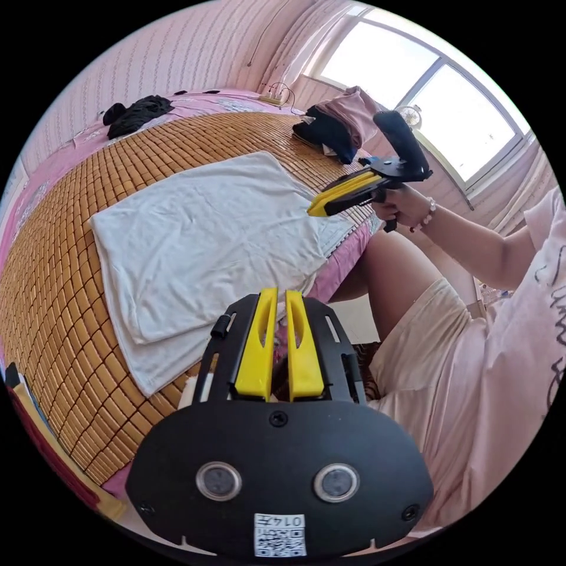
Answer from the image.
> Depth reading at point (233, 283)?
The estimated depth of point (233, 283) from the camera is 21.6 cm.
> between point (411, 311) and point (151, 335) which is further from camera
Given point (411, 311) and point (151, 335), the farther one from the lens is point (411, 311).
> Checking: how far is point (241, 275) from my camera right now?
The distance between the lens and point (241, 275) is 22.4 cm.
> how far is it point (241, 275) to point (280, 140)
Point (241, 275) and point (280, 140) are 56.4 cm apart.
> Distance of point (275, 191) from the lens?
In camera coordinates, point (275, 191) has a depth of 31.5 cm.
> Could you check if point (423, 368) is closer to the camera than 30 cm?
Yes
